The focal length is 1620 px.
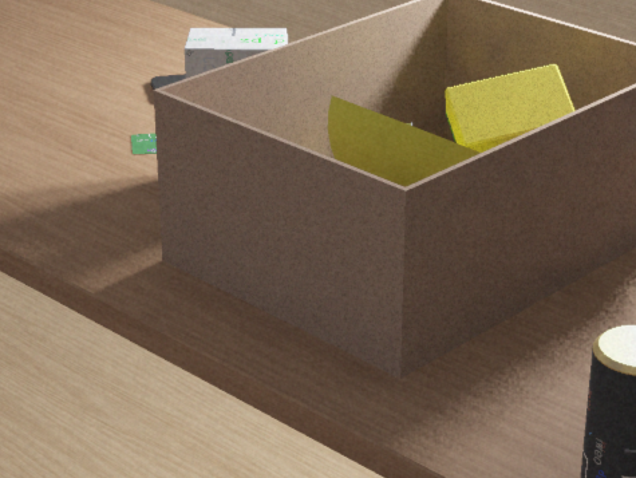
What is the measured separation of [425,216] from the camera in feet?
4.207

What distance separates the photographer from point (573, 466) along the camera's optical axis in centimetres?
121.8

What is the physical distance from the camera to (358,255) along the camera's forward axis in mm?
1318

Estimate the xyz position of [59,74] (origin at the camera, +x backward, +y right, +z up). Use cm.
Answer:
(-194.9, -30.9, 19.7)

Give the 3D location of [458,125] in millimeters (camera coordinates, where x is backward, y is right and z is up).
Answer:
(-1480, 128, 103)

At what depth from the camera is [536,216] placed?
1399mm

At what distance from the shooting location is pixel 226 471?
2.487m

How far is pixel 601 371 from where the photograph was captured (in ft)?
3.703

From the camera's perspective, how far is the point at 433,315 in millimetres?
1335

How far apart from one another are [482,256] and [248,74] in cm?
30.6

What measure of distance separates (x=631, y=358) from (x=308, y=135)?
563mm

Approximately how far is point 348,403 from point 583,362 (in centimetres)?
20.7

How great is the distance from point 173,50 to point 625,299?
78.5cm

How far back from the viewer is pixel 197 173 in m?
1.436

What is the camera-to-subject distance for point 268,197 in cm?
137.6

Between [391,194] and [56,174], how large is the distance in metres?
0.538

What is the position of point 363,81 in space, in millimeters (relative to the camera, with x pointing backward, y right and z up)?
(-1638, 46, 159)
